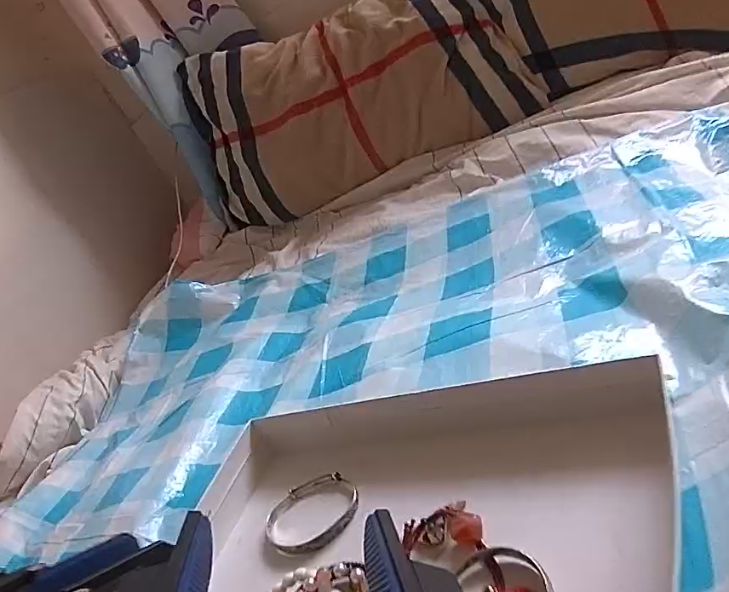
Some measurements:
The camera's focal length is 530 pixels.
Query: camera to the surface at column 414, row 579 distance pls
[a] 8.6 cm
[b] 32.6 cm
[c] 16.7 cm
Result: a
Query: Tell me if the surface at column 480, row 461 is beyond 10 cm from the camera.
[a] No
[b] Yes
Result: b
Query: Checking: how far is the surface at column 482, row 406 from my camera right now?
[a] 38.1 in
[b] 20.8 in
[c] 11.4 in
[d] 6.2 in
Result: c
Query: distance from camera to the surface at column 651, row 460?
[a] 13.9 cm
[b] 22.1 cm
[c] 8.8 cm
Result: b
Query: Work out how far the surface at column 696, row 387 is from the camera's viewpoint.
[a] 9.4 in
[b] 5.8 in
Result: a
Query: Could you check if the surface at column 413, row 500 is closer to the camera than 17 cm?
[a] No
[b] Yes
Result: a
